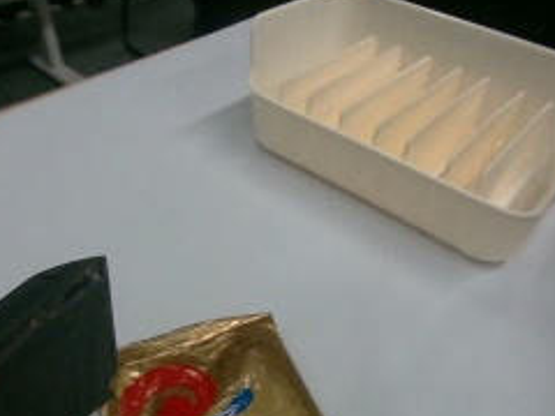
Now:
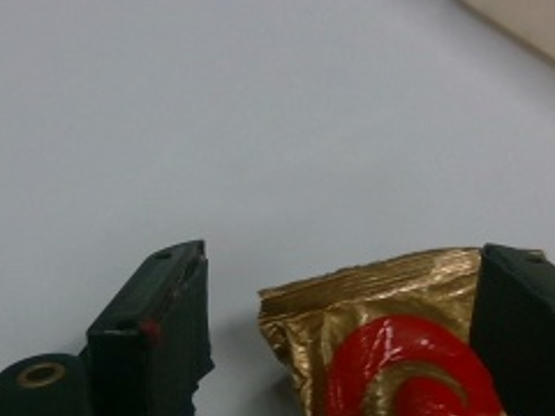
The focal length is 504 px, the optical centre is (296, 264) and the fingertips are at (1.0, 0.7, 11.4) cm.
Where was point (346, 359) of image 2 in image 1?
[131, 393]
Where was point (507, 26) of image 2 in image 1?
[293, 161]
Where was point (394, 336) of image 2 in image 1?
[160, 377]
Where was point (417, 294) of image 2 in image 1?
[181, 351]
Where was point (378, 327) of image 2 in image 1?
[152, 373]
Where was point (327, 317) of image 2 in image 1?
[123, 371]
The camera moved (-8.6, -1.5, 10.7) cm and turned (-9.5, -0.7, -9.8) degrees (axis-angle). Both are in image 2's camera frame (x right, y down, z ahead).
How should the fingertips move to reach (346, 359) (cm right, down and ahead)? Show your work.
Same point in image 1: (131, 393)
Lens distortion: small
Corrected for the turn = (131, 393) rotated by (9.5, 0.7, 9.8) degrees = (130, 279)
Parallax in x = 130 - 346 = -216 px
Pixels from centre = 130 - 296 = -166 px
Depth = (focal length * move right - pixels from centre * move ahead) / parallax = (504 * (-8.6) - (-166) * 10.7) / (-216) = (-4334.4 - (-1776.2)) / (-216) = -2558.2 / (-216) = 11.8 cm
Right of the camera = (x - centre x) * depth / focal length = (346 - 296) * 11.8 / 504 = 1.2 cm
Down from the camera = (y - centre y) * depth / focal length = (359 - 264) * 11.8 / 504 = 2.2 cm
Offset = (right, down, depth) - fingertips = (1.2, 2.2, 11.8) - (1.0, 0.7, 11.4) = (0.2, 1.5, 0.4) cm
Would the fingertips close on that exact spot? maybe
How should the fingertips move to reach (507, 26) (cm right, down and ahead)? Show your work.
Same point in image 1: (293, 161)
Lens distortion: small
Corrected for the turn = (293, 161) rotated by (9.5, 0.7, 9.8) degrees = (325, 72)
Parallax in x = 325 - 507 = -182 px
Pixels from centre = 325 - 296 = 29 px
Depth = (focal length * move right - pixels from centre * move ahead) / parallax = (504 * (-8.6) - 29 * 10.7) / (-182) = (-4334.4 - 310.3) / (-182) = -4644.7 / (-182) = 25.5 cm
Right of the camera ~ 10.8 cm
Down from the camera ~ -12.2 cm
Offset = (right, down, depth) - fingertips = (10.8, -12.2, 25.5) - (1.0, 0.7, 11.4) = (9.8, -12.9, 14.1) cm
Would the fingertips close on that exact spot? no
